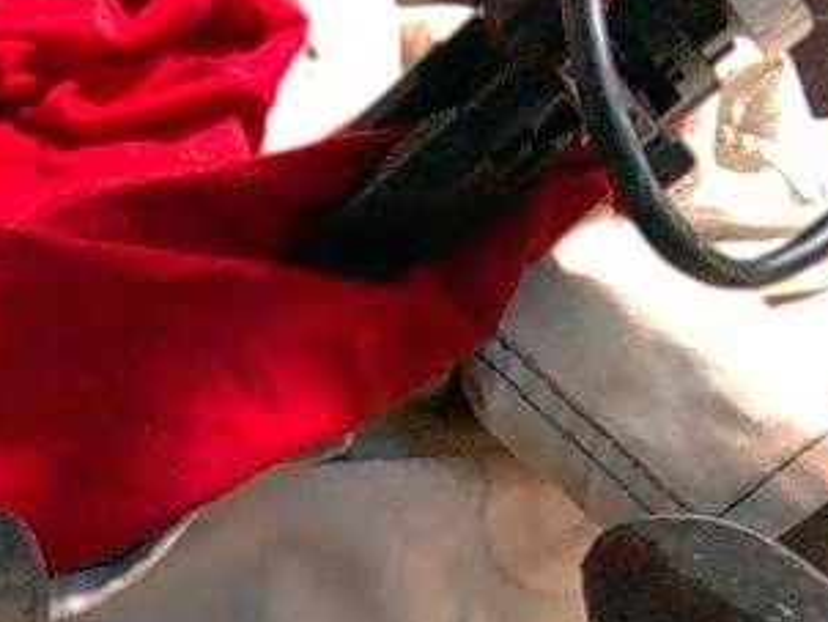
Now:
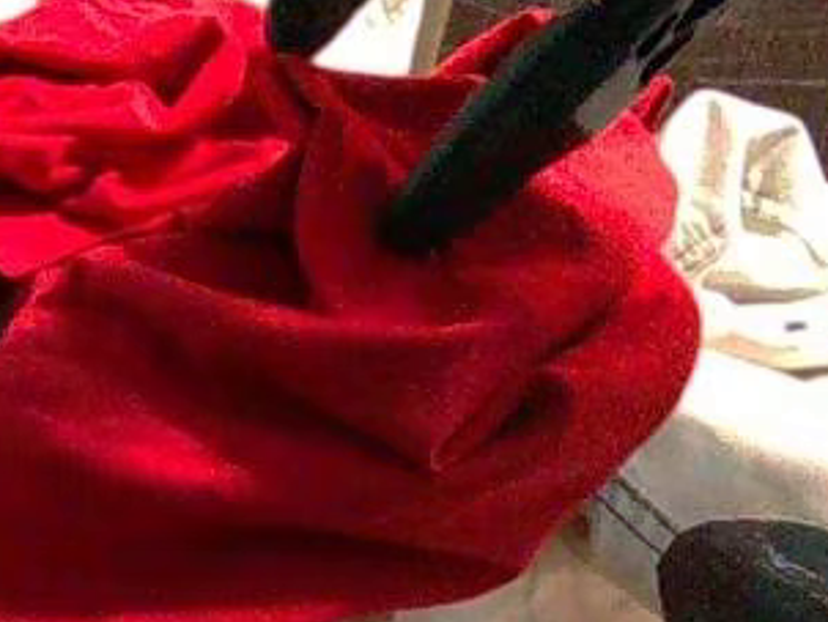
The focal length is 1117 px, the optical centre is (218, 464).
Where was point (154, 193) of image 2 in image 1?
[113, 106]
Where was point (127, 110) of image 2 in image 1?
[87, 18]
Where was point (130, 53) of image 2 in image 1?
out of view
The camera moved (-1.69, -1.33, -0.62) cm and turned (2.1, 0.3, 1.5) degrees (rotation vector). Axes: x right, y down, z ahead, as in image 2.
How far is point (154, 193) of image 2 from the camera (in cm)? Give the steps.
Match in image 1: (113, 106)
Lens distortion: small
Corrected for the turn = (113, 106) rotated by (-2.1, -0.3, -1.5) degrees = (100, 153)
Disparity in x = 100 − 154 = -54 px
Pixels from centre = 100 − 218 = -118 px
Depth = (focal length × move right − pixels from centre × move ahead) / disparity = (1117 × (-1.69) − (-118) × (-0.62)) / (-54) = (-1887.73 − 73.16) / (-54) = -1960.89 / (-54) = 36.3 cm
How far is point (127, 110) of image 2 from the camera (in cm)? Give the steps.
Match in image 1: (87, 18)
Lens distortion: small
Corrected for the turn = (87, 18) rotated by (-2.1, -0.3, -1.5) degrees = (72, 68)
Disparity in x = 72 − 127 = -55 px
Pixels from centre = 72 − 218 = -146 px
Depth = (focal length × move right − pixels from centre × move ahead) / disparity = (1117 × (-1.69) − (-146) × (-0.62)) / (-55) = (-1887.73 − 90.52) / (-55) = -1978.25 / (-55) = 36.0 cm
